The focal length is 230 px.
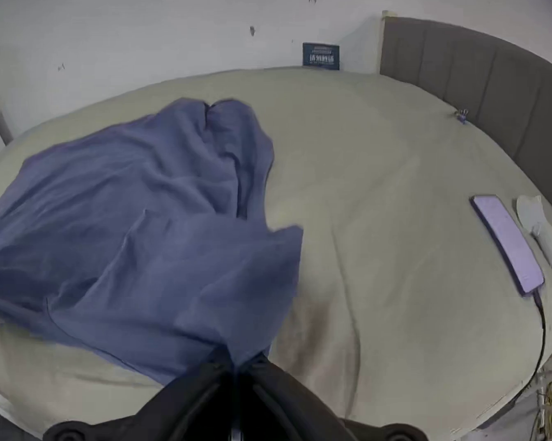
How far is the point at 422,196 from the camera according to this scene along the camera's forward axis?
0.891 ft

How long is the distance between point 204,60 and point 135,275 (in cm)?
105.9

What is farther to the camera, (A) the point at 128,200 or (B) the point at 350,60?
(B) the point at 350,60

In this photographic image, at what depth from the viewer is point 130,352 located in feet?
0.44

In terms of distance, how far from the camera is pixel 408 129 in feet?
1.30

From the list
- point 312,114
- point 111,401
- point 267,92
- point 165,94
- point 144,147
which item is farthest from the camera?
point 165,94

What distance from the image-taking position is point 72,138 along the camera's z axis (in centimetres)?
44.7

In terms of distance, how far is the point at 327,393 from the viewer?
0.13 m

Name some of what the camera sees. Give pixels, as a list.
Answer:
- padded headboard [511, 100]
- phone [507, 243]

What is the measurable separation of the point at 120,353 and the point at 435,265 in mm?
301

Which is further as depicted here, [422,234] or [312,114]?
[312,114]

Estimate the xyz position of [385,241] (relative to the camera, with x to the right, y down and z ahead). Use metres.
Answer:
(0.112, 0.018, 0.223)

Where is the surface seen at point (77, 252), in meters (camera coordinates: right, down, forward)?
(-0.216, 0.031, 0.191)

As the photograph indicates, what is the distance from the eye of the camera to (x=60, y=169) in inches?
11.89

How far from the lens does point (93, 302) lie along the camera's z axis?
0.493 feet

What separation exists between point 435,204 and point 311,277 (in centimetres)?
20.6

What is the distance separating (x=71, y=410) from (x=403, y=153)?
0.52m

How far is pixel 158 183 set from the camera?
0.831ft
